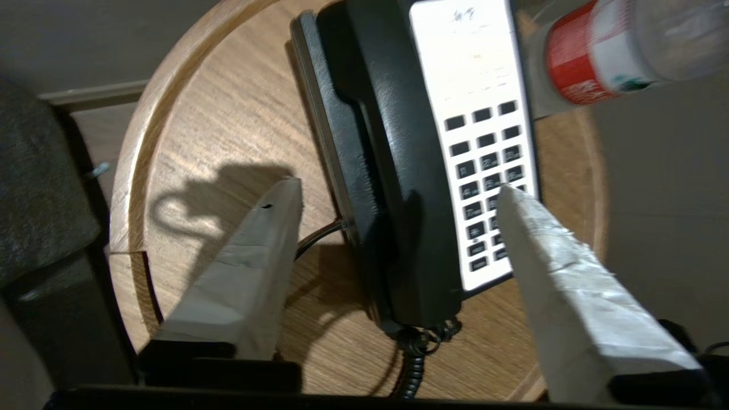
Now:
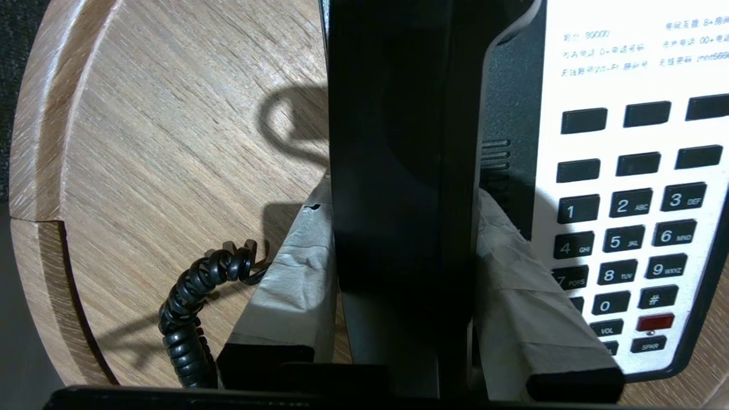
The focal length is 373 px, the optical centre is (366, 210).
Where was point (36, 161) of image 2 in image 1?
[128, 207]
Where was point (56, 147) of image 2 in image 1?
[141, 195]
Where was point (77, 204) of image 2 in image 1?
[156, 236]
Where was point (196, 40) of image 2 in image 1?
[232, 111]
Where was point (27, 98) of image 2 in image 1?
[123, 163]
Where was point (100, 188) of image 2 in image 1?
[173, 220]
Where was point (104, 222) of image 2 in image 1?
[177, 245]
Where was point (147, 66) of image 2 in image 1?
[201, 131]
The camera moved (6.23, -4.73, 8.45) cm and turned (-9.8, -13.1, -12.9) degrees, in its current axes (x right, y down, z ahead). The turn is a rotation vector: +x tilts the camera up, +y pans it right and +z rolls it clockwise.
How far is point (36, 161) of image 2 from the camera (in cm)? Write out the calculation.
In image 1: (128, 207)
Lens distortion: small
Corrected for the turn = (128, 207) rotated by (9.8, 13.1, 12.9) degrees = (242, 106)
Disparity in x = 242 − 36 = 206 px
Pixels from centre = 242 − 366 = -124 px
Depth = (focal length × move right − pixels from centre × move ahead) ÷ disparity = (373 × 6.23 − (-124) × 8.45) ÷ 206 = (2323.79 − (-1047.8)) ÷ 206 = 3371.59 ÷ 206 = 16.4 cm
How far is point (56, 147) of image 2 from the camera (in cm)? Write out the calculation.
In image 1: (141, 195)
Lens distortion: small
Corrected for the turn = (141, 195) rotated by (9.8, 13.1, 12.9) degrees = (254, 97)
Disparity in x = 254 − 56 = 198 px
Pixels from centre = 254 − 366 = -112 px
Depth = (focal length × move right − pixels from centre × move ahead) ÷ disparity = (373 × 6.23 − (-112) × 8.45) ÷ 198 = (2323.79 − (-946.4)) ÷ 198 = 3270.19 ÷ 198 = 16.5 cm
